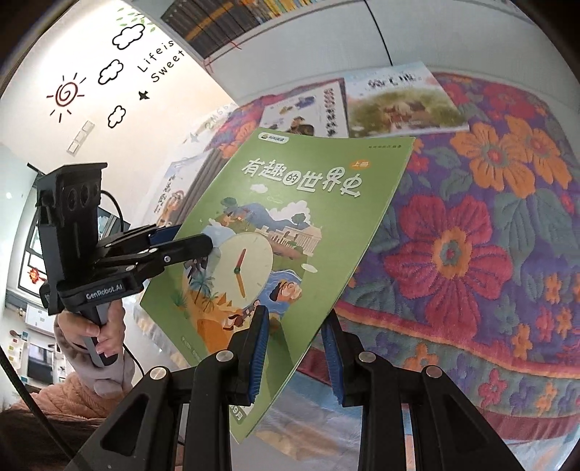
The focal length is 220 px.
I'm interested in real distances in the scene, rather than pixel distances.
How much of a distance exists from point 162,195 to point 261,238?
34.3 centimetres

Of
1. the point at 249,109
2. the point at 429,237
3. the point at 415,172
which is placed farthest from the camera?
the point at 249,109

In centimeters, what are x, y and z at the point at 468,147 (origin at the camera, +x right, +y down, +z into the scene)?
(20.4, -12.7, 17.4)

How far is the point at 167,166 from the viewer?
26.12 inches

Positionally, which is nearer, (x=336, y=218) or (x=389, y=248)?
(x=336, y=218)

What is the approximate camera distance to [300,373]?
189 mm

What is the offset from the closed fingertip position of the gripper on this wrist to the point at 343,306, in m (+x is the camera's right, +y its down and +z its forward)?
(0.045, 0.008, 0.065)

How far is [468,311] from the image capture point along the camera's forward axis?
13.6 cm

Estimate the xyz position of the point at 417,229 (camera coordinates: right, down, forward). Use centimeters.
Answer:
(11.6, -2.5, 18.3)

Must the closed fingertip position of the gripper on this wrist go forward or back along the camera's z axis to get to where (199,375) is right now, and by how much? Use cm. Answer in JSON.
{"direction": "back", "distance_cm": 6.7}

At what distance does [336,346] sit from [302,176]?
0.120m

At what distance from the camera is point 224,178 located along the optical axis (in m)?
0.198

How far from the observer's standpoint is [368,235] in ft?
0.381

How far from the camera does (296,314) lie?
0.120 meters

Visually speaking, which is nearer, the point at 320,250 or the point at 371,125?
the point at 320,250

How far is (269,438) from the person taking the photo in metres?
0.176

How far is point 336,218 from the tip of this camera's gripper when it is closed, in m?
0.065

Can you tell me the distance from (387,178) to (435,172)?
0.123 m

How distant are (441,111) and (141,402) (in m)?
0.387

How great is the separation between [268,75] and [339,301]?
1.976 ft

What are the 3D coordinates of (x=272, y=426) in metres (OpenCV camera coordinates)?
(-0.021, 0.175, 0.181)

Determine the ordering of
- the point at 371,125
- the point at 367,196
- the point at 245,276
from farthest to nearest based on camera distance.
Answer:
the point at 371,125, the point at 245,276, the point at 367,196

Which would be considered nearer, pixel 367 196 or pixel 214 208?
pixel 367 196

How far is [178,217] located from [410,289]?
0.337m

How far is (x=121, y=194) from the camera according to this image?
1.203 meters

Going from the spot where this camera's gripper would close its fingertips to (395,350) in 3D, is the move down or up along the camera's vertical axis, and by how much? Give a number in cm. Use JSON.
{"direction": "down", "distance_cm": 4.0}

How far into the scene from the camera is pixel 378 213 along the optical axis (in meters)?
0.117
